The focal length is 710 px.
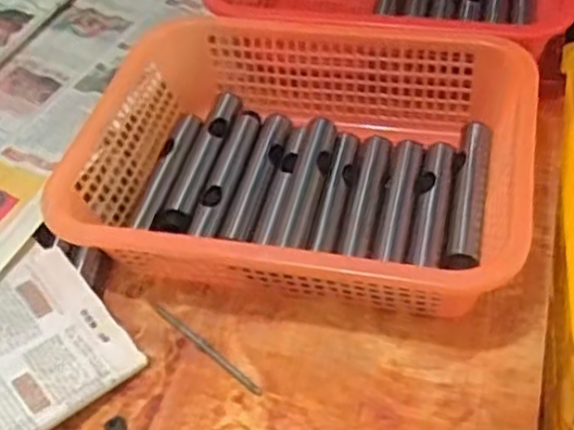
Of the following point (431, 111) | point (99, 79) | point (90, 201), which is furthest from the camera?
point (99, 79)

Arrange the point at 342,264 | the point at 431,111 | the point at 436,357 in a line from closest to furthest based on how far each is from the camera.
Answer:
1. the point at 342,264
2. the point at 436,357
3. the point at 431,111

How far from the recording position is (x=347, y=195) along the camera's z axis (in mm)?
575

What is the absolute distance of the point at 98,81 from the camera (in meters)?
0.689

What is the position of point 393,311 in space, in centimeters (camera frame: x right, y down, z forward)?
(7.8, 7.1, 51.8)

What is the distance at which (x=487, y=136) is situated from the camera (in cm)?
58.1

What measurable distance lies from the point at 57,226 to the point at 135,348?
104 mm

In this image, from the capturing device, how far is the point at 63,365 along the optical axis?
50.7 centimetres

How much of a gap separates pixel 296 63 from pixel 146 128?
0.142 metres

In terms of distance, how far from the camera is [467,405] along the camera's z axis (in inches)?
18.60

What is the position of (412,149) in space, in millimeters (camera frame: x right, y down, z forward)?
(104, -54, 584)

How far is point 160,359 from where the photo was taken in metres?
0.526

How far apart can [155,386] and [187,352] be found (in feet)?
0.106

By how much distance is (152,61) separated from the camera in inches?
24.89

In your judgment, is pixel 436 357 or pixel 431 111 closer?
pixel 436 357

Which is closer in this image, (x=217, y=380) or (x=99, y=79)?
(x=217, y=380)

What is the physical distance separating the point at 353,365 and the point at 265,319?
0.251 feet

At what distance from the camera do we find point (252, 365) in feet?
1.693

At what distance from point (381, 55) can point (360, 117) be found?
66 mm

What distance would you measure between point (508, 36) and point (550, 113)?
0.345 feet

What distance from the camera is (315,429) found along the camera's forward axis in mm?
478

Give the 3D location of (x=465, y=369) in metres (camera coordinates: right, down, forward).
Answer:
(0.124, 0.107, 0.489)

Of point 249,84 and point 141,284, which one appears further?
point 249,84
